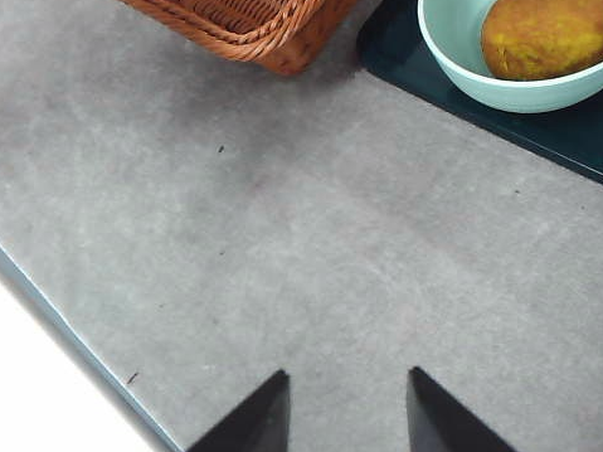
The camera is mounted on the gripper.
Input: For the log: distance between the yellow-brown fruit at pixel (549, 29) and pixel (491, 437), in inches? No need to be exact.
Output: About 10 inches
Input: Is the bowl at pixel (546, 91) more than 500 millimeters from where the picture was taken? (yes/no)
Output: No
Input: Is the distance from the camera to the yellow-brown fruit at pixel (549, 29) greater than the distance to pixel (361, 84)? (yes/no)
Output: No
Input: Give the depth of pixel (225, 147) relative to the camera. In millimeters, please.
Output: About 393 millimeters
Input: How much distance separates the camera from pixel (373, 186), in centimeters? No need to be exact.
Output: About 34 centimeters
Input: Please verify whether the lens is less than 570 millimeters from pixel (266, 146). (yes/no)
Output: Yes
